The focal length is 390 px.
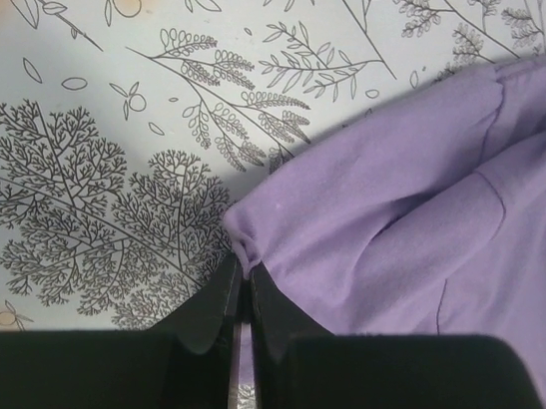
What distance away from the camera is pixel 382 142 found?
0.166 m

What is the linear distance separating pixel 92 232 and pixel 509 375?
0.458ft

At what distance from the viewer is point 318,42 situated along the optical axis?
5.80 inches

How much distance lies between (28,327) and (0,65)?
9.8 cm

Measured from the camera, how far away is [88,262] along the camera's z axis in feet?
0.476

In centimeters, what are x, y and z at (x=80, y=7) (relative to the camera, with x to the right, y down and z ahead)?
(-5.7, -5.9, 11.4)

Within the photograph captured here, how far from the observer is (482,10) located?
17.0 cm

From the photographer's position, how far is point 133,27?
0.121 meters

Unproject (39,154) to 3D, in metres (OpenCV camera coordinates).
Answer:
(-0.077, -0.017, 0.124)

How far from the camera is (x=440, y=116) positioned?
17.1 cm

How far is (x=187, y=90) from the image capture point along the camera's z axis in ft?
0.444

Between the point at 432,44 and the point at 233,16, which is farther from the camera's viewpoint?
the point at 432,44

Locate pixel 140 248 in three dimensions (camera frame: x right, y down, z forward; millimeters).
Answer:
(-53, 18, 151)

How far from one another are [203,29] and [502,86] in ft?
0.430

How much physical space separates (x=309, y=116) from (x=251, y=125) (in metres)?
0.025

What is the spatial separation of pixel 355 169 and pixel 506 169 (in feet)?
0.233

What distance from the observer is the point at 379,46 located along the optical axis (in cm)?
15.8

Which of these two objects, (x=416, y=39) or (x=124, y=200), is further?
(x=416, y=39)

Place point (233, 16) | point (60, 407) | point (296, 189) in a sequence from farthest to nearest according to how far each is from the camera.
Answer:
1. point (296, 189)
2. point (233, 16)
3. point (60, 407)

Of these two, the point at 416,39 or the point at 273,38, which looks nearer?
the point at 273,38

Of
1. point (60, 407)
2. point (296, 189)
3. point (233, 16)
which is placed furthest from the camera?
point (296, 189)

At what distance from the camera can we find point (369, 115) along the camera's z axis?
16.5 cm

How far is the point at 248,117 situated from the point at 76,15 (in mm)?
64
